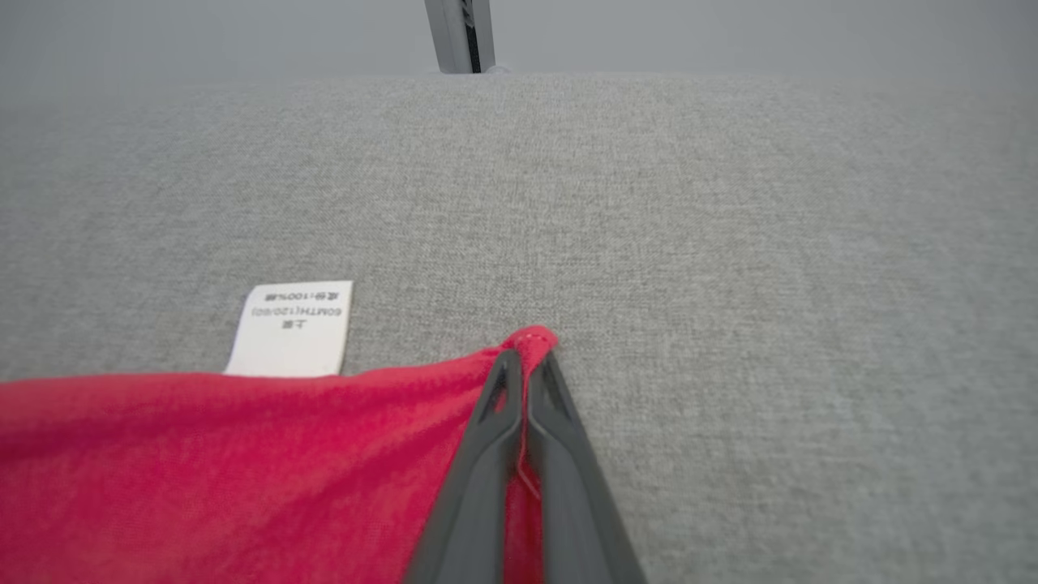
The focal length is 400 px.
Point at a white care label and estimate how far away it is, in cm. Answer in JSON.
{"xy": [289, 341], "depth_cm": 10.0}
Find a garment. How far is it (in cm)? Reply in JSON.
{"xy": [189, 477], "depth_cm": 8.2}
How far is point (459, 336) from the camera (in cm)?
9.9
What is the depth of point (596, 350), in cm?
9.6
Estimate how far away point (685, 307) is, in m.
0.10
